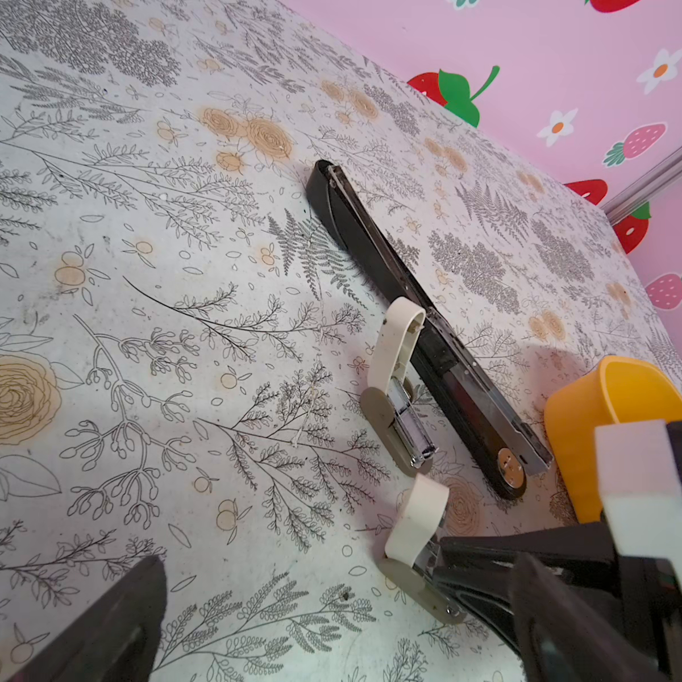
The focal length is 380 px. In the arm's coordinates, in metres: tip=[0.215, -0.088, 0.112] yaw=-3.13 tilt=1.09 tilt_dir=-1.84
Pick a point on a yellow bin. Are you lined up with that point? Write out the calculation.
Yellow bin: pixel (624, 391)
Spot straight below the gripper: (224, 593)
Offset right in the image ≈ 0.375 m
Offset up in the image ≈ 0.169 m
Image right, in the arm's axes = (cos(yaw), sin(yaw)) = (cos(-3.13), sin(-3.13)) = (-1.000, -0.012)
Image up, in the arm's axes = (-sin(yaw), cos(yaw)) = (0.012, -1.000)
Move = offset right · image right + offset up · image up = 0.375 · (-1.000, -0.012) + 0.169 · (0.012, -1.000) = (-0.373, -0.174) m
Goal = tip + move = (0.215, -0.088) + (-0.373, -0.174) = (-0.158, -0.262) m
Distance to move = √((-0.373)² + (-0.174)²) = 0.412 m
Lined up (within 0.02 m)? 0.412 ≥ 0.02, so no
